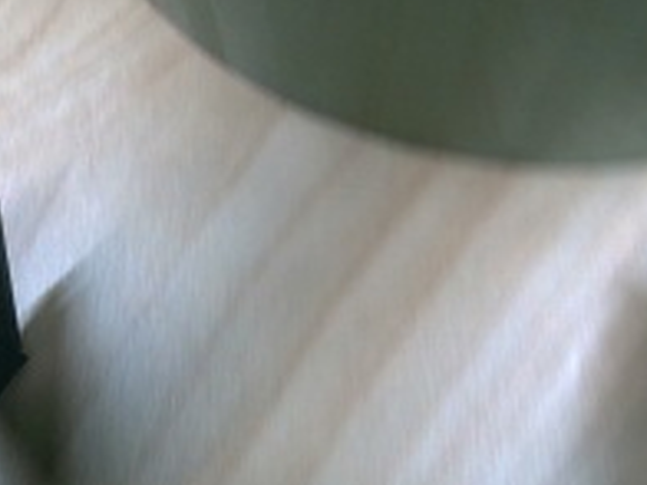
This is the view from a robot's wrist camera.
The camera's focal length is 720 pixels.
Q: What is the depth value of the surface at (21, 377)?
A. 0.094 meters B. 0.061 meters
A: A. 0.094 meters
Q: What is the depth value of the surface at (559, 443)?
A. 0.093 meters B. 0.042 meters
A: A. 0.093 meters
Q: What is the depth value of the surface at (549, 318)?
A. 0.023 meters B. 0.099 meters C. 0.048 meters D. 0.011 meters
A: B. 0.099 meters
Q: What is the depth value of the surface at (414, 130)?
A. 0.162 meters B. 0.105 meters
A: B. 0.105 meters
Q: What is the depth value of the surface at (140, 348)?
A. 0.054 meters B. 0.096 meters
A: B. 0.096 meters
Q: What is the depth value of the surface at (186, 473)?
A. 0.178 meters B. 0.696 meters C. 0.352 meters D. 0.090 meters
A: D. 0.090 meters
